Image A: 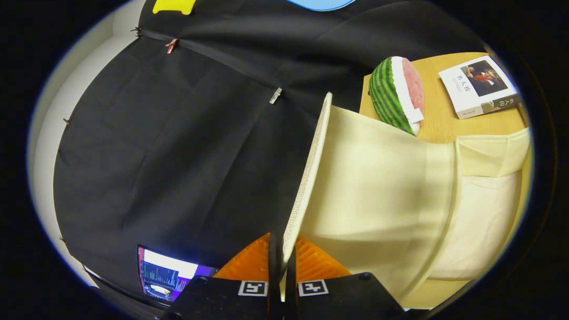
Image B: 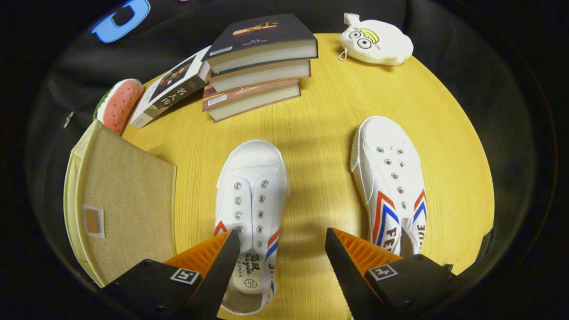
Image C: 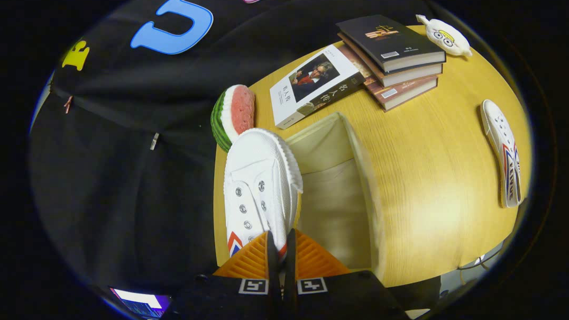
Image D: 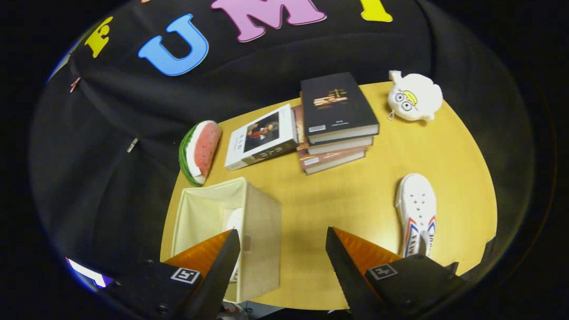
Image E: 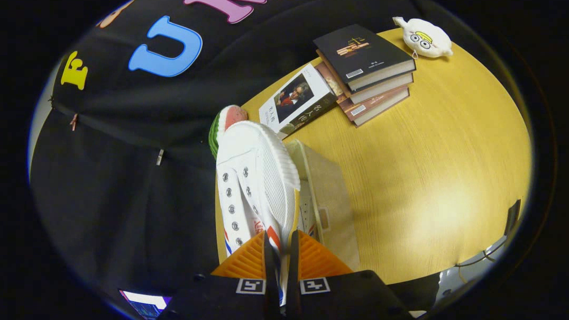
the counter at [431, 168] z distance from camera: 10 inches.
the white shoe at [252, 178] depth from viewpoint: 6 inches.
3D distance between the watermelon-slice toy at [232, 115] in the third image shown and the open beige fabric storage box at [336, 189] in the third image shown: 14 inches.
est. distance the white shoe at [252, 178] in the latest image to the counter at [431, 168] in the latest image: 13 inches.
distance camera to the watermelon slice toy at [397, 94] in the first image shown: 13 inches.
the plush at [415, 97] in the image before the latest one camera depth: 14 inches.
